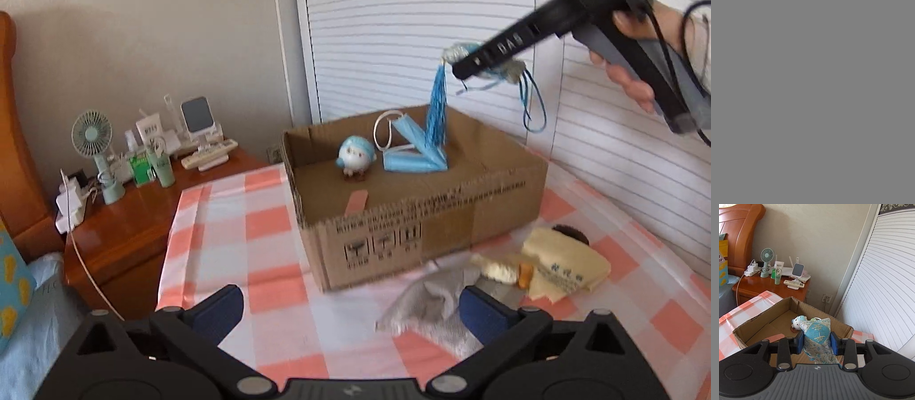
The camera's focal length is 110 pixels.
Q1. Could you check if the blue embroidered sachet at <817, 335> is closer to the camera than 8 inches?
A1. Yes

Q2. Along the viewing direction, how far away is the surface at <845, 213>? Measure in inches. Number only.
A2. 25.5

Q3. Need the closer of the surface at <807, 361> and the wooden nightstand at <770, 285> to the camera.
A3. surface at <807, 361>

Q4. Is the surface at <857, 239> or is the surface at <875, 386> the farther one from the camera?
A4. surface at <857, 239>

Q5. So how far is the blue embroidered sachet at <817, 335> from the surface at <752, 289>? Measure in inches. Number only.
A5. 24.6

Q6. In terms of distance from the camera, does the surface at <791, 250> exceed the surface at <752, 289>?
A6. Yes

